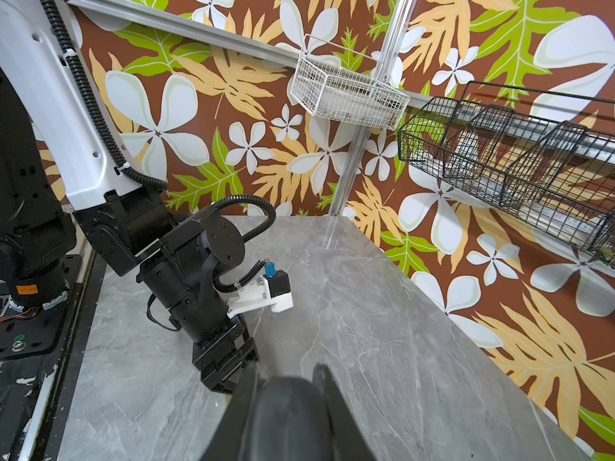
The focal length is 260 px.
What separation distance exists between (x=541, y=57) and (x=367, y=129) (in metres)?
0.415

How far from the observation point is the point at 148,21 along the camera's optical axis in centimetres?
47.0

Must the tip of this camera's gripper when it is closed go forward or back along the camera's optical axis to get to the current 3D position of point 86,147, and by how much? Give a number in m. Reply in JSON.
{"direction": "forward", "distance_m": 0.133}

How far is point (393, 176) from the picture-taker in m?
0.790

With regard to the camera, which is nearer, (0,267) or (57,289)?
(0,267)

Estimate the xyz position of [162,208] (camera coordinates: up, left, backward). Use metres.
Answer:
(0.025, 0.178, -0.300)

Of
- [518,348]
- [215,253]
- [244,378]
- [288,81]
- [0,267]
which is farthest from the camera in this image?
[288,81]

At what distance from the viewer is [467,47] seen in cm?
60.1

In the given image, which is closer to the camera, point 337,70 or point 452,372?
point 452,372

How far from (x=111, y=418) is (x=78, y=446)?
3.5 centimetres

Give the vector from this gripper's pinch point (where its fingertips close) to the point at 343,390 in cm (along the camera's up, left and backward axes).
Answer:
(-18.2, -6.2, -31.5)

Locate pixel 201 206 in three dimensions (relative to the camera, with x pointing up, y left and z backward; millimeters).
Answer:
(66, 320, -747)

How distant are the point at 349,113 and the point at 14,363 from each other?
0.711m

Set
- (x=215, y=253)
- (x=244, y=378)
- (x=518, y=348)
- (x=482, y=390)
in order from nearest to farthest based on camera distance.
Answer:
(x=244, y=378) < (x=215, y=253) < (x=482, y=390) < (x=518, y=348)

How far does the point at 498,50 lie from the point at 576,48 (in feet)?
0.400

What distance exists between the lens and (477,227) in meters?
0.604

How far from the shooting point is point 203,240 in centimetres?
26.0

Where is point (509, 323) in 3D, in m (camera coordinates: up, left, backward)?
(-0.173, -0.399, -0.558)

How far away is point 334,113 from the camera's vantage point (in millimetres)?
605

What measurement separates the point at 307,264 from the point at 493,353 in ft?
1.396

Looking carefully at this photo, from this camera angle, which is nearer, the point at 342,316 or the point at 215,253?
the point at 215,253

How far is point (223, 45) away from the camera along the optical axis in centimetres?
55.0

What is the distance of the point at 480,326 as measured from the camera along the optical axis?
60.3 centimetres

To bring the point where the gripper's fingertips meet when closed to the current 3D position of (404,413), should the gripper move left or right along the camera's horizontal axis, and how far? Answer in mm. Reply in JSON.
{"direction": "right", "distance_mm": 154}

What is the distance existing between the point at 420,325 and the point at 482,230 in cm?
23.4

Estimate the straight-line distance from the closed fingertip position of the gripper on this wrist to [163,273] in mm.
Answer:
243

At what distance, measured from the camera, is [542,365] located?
1.694 feet
